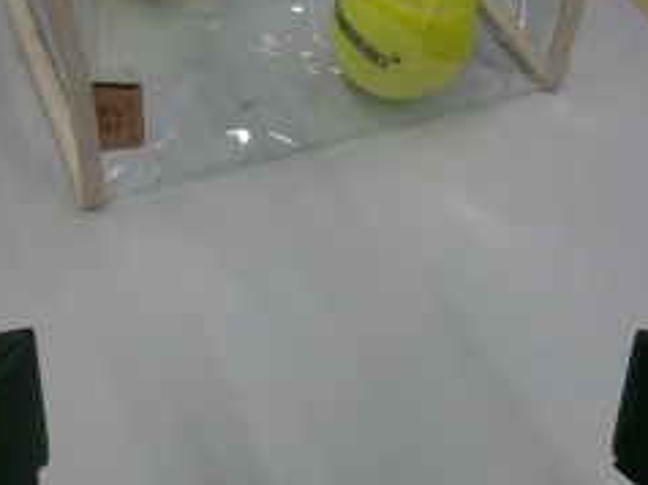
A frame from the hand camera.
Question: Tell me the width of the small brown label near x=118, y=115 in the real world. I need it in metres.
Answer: Something like 0.016 m.

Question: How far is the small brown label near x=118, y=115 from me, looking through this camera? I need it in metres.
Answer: The camera is 0.217 m from the small brown label near x=118, y=115.

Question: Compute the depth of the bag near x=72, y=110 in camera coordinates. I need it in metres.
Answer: I'd estimate 0.207 m.

